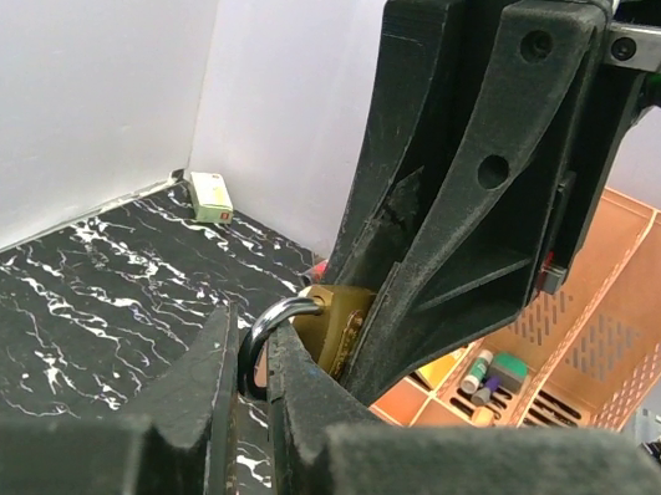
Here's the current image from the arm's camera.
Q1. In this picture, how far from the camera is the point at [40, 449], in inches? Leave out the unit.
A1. 1.2

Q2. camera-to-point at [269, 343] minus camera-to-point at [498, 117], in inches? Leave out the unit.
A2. -1.3

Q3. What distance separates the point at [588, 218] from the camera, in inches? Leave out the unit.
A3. 7.4

